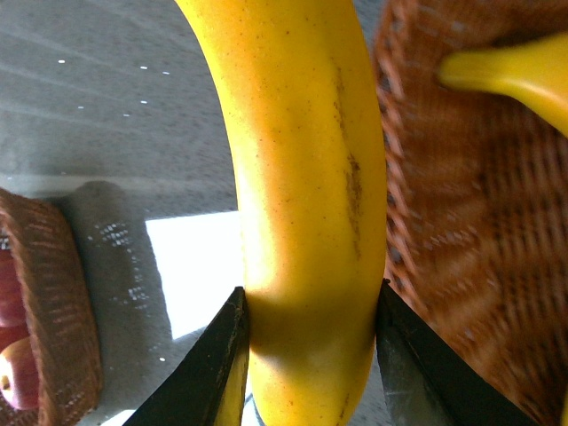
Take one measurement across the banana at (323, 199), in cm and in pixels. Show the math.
Real size ≈ 3.8 cm
Edges: (241, 216), (385, 188)
Apparent size = √((385 − 241)² + (216 − 188)²) = 147 px
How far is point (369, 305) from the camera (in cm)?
9.1
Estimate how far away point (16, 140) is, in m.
0.491
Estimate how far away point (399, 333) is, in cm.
7.8
